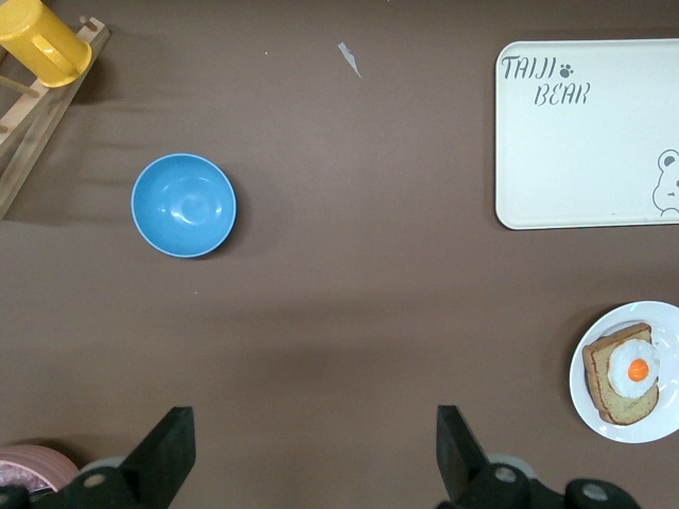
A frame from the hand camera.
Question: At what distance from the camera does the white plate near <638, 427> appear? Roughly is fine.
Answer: Roughly 63 centimeters

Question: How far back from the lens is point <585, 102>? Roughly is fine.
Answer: Roughly 59 centimeters

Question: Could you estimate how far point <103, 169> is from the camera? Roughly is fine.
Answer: Roughly 57 centimeters

